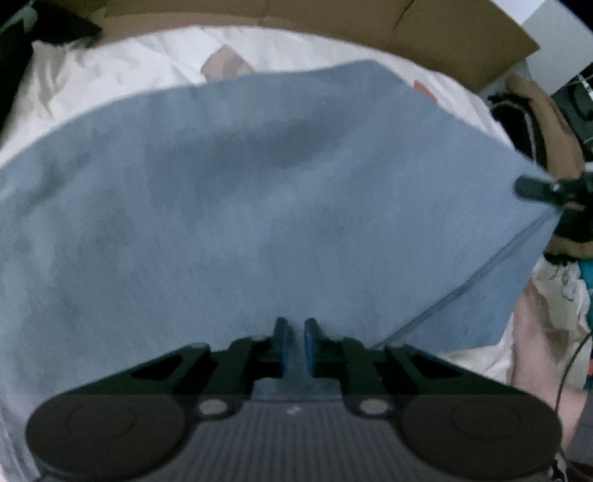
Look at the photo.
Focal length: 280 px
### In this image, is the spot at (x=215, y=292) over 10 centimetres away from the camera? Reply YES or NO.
YES.

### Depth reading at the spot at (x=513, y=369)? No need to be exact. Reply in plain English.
About 24 centimetres.

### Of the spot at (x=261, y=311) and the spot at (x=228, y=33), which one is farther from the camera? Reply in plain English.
The spot at (x=228, y=33) lies farther out.

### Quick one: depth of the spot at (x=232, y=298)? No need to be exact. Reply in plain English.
I'd say 17 centimetres.

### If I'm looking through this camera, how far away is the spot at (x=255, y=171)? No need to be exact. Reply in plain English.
Its depth is about 19 centimetres.

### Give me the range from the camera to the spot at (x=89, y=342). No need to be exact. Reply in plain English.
13 centimetres from the camera.

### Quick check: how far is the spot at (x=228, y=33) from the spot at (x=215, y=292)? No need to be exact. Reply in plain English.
Just about 33 centimetres.

